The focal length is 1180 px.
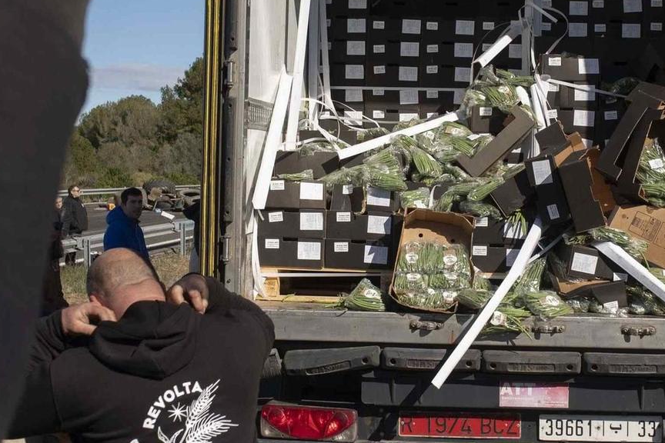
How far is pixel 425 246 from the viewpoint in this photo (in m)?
5.22

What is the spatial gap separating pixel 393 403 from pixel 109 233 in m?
5.21

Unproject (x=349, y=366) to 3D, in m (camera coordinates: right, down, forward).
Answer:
(0.07, 0.58, 4.81)

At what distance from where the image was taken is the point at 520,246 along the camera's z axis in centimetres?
539

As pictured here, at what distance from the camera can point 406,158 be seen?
6172 mm

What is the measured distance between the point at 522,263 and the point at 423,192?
0.81 meters

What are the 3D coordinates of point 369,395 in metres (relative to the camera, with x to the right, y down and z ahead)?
(0.16, 0.71, 4.91)

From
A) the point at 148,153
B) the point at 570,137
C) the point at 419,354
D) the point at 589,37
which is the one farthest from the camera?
the point at 148,153

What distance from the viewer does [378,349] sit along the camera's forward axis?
15.8 feet

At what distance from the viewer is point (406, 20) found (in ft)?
23.6

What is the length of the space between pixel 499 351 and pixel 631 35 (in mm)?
3098

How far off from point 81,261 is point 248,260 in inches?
455

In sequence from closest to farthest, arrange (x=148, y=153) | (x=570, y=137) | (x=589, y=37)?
(x=570, y=137), (x=589, y=37), (x=148, y=153)

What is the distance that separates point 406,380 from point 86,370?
6.32ft

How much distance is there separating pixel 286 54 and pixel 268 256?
54.2 inches

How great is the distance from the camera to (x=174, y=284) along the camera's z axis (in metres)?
3.61

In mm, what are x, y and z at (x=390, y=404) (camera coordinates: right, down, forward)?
(242, 750, 4904)

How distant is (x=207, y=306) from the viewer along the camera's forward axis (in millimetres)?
3658

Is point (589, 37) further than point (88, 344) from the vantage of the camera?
Yes

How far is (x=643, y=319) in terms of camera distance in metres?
4.74

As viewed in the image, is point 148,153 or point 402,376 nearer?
point 402,376

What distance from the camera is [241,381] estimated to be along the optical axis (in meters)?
3.42
